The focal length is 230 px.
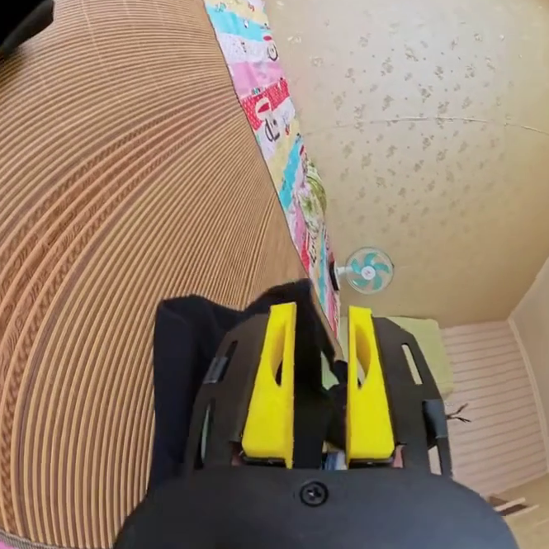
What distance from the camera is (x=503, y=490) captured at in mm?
1113

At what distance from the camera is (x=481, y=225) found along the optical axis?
5.582 feet

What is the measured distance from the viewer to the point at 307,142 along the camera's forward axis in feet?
5.187

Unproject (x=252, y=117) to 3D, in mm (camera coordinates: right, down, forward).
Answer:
(-110, -602, 813)

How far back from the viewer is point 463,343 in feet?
8.782

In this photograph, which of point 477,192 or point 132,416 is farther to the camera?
point 477,192

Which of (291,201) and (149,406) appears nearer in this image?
(149,406)

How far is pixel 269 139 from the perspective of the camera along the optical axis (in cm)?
96.9

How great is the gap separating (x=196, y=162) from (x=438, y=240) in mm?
2312

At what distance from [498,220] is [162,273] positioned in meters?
2.708

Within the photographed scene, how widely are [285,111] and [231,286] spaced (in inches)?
46.28

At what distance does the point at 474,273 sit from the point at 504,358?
5.628 ft

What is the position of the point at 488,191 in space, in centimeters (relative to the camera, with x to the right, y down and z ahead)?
(183.1, -85.3, 146.5)

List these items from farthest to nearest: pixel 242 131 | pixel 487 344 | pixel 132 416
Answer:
1. pixel 487 344
2. pixel 242 131
3. pixel 132 416

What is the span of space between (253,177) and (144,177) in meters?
0.477

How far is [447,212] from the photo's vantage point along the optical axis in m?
1.734

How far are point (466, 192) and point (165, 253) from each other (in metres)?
2.279

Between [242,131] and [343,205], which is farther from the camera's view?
[343,205]

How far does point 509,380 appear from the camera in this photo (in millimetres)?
2014

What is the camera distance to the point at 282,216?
1.051 meters

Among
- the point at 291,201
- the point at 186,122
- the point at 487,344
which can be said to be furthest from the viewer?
the point at 487,344

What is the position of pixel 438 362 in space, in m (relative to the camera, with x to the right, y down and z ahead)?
(2.111, 1.103, 2.369)

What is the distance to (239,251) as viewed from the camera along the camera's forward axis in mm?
655
